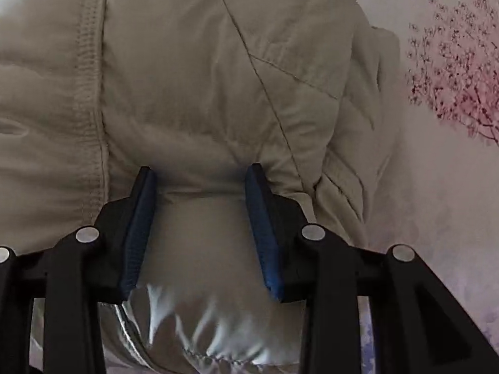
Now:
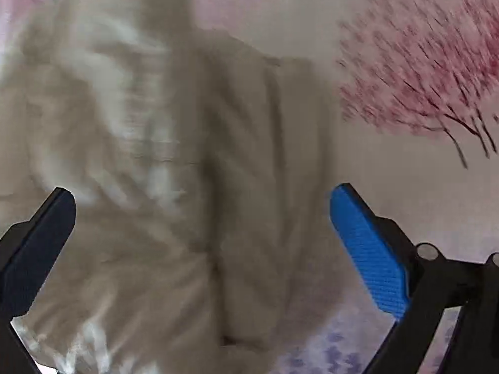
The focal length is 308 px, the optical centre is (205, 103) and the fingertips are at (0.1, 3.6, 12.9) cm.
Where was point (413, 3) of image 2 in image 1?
[475, 34]
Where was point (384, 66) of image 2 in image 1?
[448, 72]
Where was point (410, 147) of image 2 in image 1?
[465, 144]
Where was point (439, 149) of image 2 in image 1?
[490, 154]
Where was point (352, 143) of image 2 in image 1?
[417, 122]
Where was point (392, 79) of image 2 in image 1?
[454, 85]
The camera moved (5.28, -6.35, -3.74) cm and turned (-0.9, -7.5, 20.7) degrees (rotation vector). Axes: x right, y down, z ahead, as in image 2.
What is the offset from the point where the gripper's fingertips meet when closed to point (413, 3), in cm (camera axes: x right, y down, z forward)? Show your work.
In image 1: (475, 34)
Lens distortion: too large to triangulate
Depth by eye ≈ 18.3 cm
Right of the camera ≈ 15.6 cm
Down from the camera ≈ -7.5 cm
Offset = (right, down, depth) - fingertips = (15.6, -7.5, 18.3) - (0.1, 3.6, 12.9) = (15.5, -11.1, 5.4) cm
Between the fingers? no
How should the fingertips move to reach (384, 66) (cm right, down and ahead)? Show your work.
In image 1: (448, 72)
Lens distortion: too large to triangulate
Depth by eye ≈ 18.1 cm
Right of the camera ≈ 12.0 cm
Down from the camera ≈ -2.4 cm
Offset = (right, down, depth) - fingertips = (12.0, -2.4, 18.1) - (0.1, 3.6, 12.9) = (11.9, -6.0, 5.2) cm
Between the fingers? no
